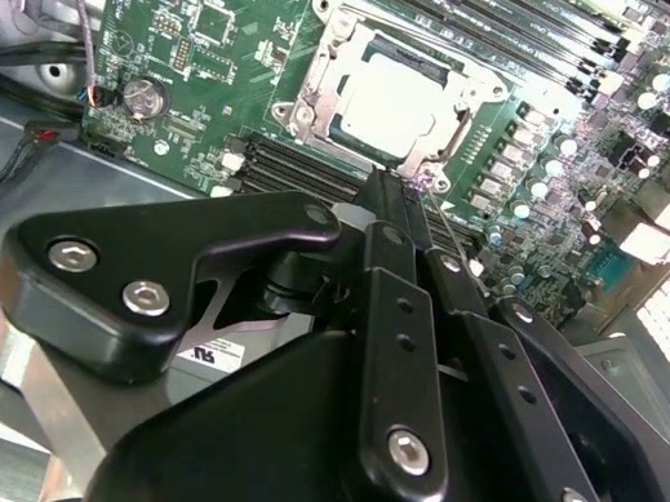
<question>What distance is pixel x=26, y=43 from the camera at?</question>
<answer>271 mm</answer>
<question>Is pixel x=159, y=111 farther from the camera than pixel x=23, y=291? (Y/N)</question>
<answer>Y</answer>
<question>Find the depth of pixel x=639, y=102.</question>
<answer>237 mm</answer>
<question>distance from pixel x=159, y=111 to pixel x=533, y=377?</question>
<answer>234 mm</answer>
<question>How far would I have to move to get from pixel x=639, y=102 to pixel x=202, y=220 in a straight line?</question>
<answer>231 mm</answer>
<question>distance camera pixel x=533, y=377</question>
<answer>89 mm</answer>
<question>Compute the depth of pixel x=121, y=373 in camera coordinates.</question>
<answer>72 mm</answer>
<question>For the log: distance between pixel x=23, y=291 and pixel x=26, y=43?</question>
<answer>263 mm</answer>
